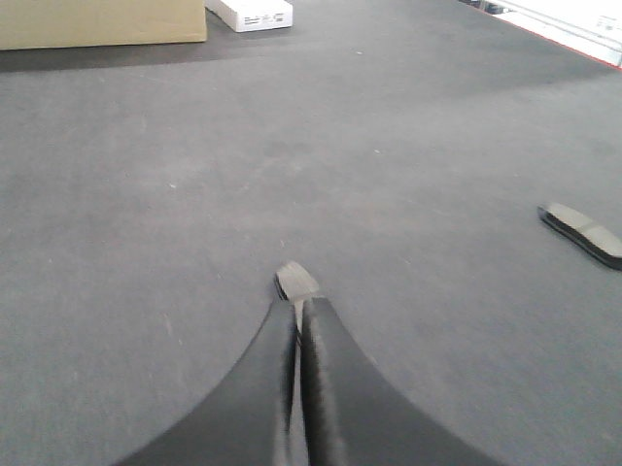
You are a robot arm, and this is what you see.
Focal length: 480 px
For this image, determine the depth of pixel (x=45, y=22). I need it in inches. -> The camera is 36.5 in from pixel (x=45, y=22).
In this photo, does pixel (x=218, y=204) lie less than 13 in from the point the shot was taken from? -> No
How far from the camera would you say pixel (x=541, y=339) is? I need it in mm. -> Somewhere near 409 mm.
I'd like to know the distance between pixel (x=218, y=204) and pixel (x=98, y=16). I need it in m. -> About 0.618 m, straight-line.
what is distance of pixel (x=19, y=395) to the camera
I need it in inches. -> Looks like 13.8 in.
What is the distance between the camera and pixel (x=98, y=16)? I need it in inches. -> 37.2 in.
